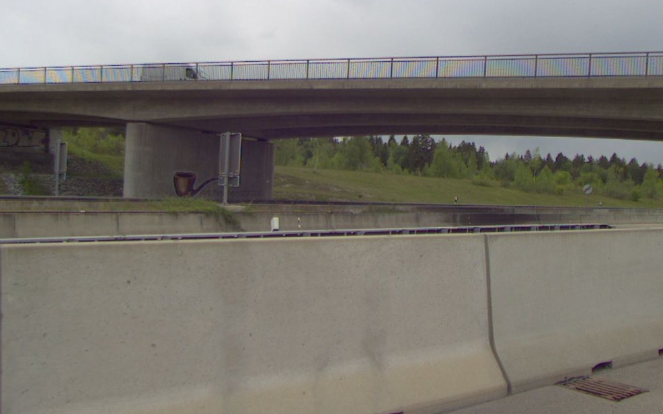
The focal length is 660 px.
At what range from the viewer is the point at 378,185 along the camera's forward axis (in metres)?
78.0

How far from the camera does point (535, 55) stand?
33.2m

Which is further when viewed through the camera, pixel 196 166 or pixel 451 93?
pixel 196 166

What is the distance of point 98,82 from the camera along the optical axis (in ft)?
154

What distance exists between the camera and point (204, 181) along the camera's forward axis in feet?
158

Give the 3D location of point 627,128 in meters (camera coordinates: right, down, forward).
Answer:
(17.25, -4.41, 39.15)

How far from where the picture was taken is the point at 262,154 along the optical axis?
171 feet

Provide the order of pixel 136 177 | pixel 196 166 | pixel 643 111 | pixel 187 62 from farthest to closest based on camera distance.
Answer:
pixel 196 166
pixel 136 177
pixel 187 62
pixel 643 111

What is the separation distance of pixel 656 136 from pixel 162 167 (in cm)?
3254

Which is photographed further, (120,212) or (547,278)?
(120,212)

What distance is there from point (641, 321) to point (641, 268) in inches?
19.4

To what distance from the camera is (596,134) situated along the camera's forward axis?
4380cm

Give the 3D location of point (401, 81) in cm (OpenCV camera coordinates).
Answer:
(376, -652, 3574)

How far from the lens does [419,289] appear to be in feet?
15.5

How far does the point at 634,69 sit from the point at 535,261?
30.1 meters

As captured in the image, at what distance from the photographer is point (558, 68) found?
33.1 m

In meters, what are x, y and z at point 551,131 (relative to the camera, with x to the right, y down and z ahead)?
(14.67, -4.87, 44.79)

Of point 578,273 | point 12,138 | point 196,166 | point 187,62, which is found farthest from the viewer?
point 12,138

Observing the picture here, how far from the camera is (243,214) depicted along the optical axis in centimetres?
2668

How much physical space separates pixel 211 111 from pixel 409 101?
517 inches

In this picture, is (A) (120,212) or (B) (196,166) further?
(B) (196,166)

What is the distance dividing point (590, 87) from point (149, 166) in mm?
28037

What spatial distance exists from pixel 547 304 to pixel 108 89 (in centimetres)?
4187
